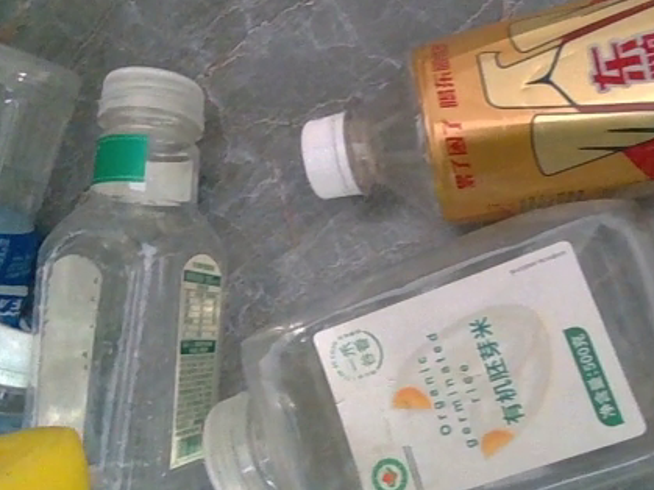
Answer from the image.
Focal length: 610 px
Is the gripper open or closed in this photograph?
Cannot be determined from this view

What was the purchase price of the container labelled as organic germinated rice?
The photograph does not show what the container cost, so its price cannot be determined.

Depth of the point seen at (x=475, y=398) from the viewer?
The distance between the camera and the point seen at (x=475, y=398) comes out to 18.4 centimetres.

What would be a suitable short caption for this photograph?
Plastic bottles on a grey surface

